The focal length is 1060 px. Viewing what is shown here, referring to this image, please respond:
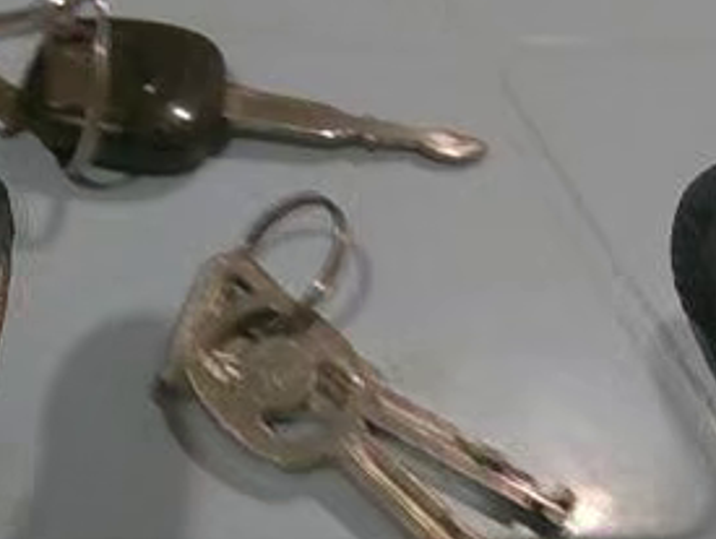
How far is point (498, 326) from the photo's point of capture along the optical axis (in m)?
0.153

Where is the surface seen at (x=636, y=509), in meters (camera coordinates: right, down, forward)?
(0.033, 0.028, 0.135)

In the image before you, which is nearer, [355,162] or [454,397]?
[454,397]

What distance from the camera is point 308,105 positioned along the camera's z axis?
0.576ft

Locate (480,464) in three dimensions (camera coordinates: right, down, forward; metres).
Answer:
(0.015, 0.023, 0.134)

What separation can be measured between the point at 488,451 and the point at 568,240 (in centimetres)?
4.4

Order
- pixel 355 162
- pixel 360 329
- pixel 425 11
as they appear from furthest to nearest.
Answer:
pixel 425 11, pixel 355 162, pixel 360 329

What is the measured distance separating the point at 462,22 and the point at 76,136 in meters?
0.085

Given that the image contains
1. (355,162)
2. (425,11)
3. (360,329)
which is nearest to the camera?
(360,329)

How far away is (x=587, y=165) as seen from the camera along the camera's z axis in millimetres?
180

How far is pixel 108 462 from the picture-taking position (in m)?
0.129

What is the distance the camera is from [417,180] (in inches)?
6.76

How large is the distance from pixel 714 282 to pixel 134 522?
6.9cm

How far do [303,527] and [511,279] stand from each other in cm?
5.1

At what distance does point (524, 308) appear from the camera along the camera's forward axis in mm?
156

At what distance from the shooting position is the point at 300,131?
6.78 inches

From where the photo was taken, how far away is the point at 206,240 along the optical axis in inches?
6.20

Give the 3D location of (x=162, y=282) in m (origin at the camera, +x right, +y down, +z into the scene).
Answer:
(-0.028, 0.002, 0.150)

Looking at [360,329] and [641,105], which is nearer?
[360,329]

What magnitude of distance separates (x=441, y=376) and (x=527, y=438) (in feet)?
0.045

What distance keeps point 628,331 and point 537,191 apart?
30 mm

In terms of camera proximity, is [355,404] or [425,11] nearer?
[355,404]

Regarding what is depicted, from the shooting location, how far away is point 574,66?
20.0 cm
